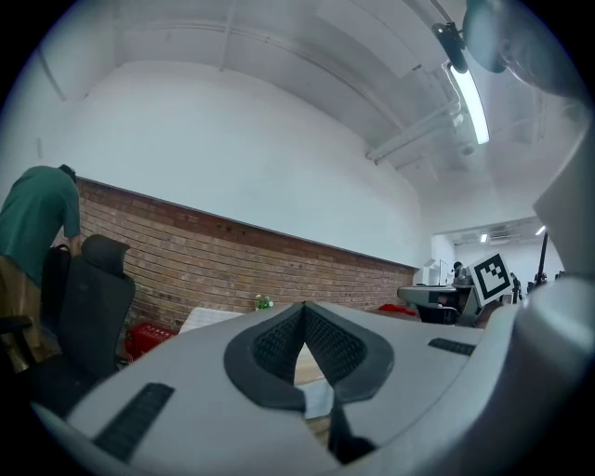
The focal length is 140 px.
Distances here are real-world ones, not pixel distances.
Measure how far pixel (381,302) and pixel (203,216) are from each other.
About 2.36 m, straight-line.

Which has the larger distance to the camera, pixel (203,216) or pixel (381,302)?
Pixel (381,302) is the farther one.

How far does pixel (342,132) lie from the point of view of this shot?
1.57 m.

